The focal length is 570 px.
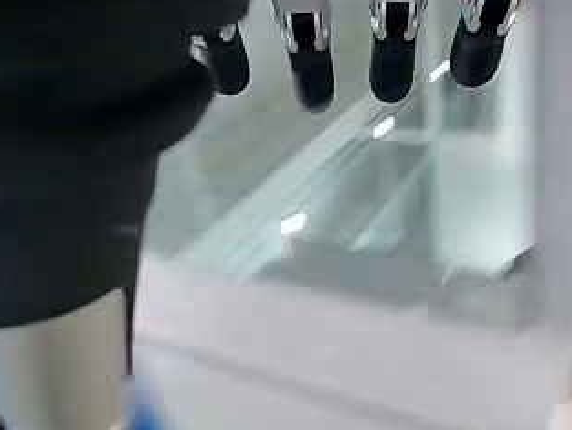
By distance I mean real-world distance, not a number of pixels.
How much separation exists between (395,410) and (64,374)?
807 millimetres

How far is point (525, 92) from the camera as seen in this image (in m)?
0.484

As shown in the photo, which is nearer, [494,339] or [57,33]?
[57,33]

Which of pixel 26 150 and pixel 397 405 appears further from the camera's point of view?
pixel 397 405

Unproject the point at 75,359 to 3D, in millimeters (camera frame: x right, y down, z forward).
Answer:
(-27, 19, 77)

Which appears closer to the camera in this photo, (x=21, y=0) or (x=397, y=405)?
(x=21, y=0)

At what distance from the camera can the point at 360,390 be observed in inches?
33.17

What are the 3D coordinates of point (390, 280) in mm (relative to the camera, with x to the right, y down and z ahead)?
(130, 82, 705)

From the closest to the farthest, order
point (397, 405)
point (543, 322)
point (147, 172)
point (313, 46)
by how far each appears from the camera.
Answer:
point (147, 172), point (313, 46), point (543, 322), point (397, 405)

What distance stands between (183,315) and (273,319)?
0.706 ft

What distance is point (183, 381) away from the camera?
1.159m

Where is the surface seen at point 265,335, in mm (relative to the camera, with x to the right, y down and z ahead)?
(-31, 192, 916)

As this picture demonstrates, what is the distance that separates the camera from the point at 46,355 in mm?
74

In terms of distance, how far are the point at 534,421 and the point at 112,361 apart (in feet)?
2.314

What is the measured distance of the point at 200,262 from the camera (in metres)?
0.925

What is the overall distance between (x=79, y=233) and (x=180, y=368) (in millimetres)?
1129

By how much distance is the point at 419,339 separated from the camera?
72.2cm

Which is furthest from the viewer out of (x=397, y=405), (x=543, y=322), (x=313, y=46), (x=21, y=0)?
(x=397, y=405)

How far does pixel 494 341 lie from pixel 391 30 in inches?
22.16

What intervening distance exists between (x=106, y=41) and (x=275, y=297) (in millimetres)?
813

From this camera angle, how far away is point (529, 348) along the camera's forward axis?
0.619 metres

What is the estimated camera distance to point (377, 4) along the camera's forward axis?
159mm

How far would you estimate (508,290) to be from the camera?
1.943 feet
